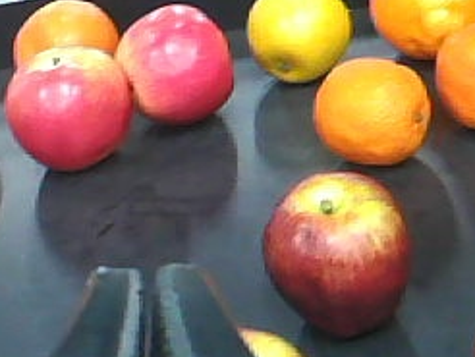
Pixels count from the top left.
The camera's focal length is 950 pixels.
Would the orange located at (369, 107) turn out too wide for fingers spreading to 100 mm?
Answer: No
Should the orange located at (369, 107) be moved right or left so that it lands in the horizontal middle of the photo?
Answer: left
